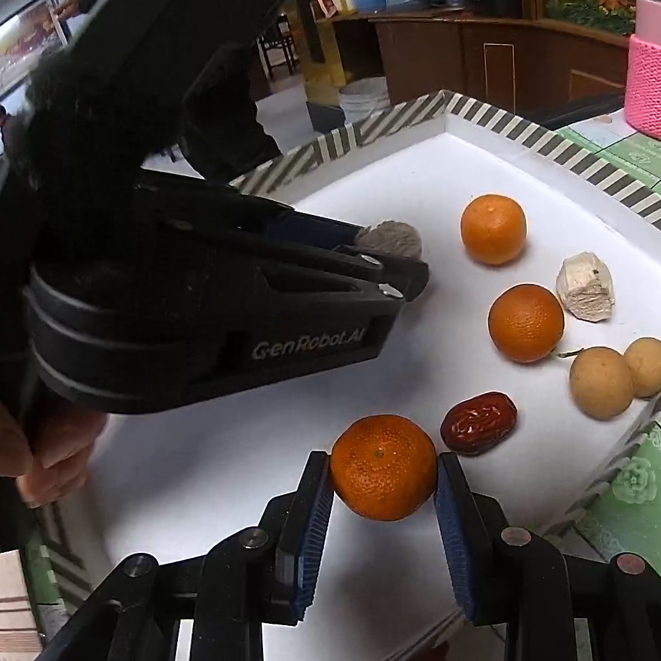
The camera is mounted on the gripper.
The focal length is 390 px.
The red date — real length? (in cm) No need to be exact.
3 centimeters

